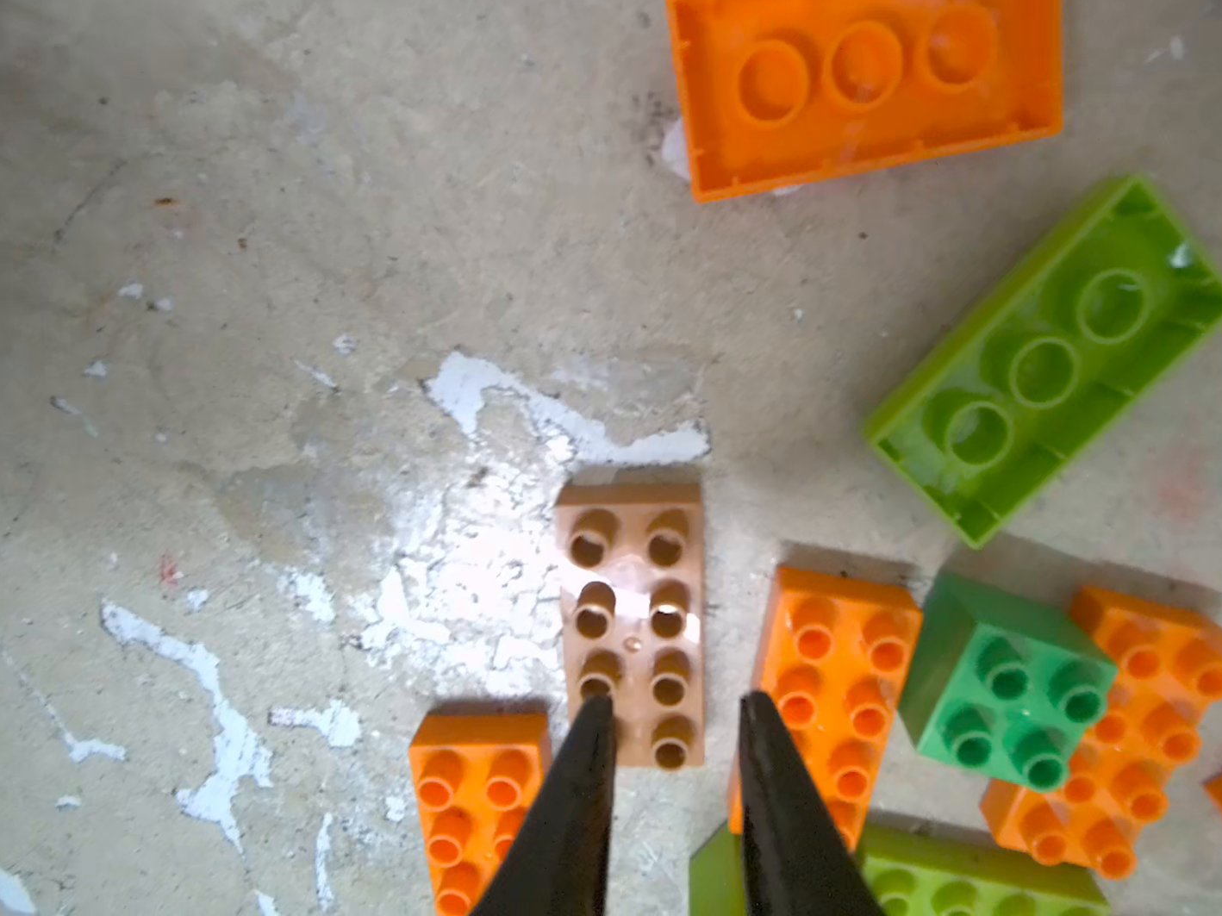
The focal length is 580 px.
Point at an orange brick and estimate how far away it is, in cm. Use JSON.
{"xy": [838, 641], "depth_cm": 12.9}
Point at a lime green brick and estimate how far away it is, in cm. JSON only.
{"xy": [1114, 296], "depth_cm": 10.9}
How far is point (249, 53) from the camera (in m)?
0.11
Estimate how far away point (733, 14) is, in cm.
9.9
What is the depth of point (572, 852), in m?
0.06
